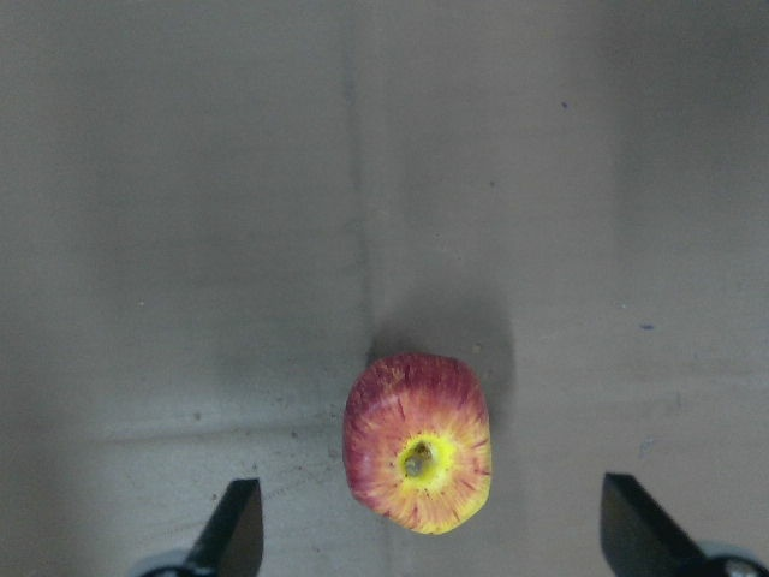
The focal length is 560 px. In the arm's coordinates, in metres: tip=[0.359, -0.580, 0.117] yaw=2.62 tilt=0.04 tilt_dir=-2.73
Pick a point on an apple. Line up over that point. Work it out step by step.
Apple: pixel (417, 439)
Going straight down, the gripper lands at: (416, 430)
Offset right in the picture ≈ 0.000 m
Offset up in the picture ≈ -0.004 m
Picture right, in the arm's axes = (cos(yaw), sin(yaw)) = (cos(2.62), sin(2.62)) = (-0.867, 0.498)
Picture up, in the arm's axes = (-sin(yaw), cos(yaw)) = (-0.498, -0.867)
Move = offset right · picture right + offset up · picture up = 0.000 · (-0.867, 0.498) + (-0.004) · (-0.498, -0.867) = (0.002, 0.003) m
Target = tip + move = (0.359, -0.580) + (0.002, 0.003) = (0.361, -0.577) m
Length of the move = √(0.002² + 0.003²) = 0.004 m
Lined up to begin with (within 0.02 m)? 0.004 < 0.02, so yes
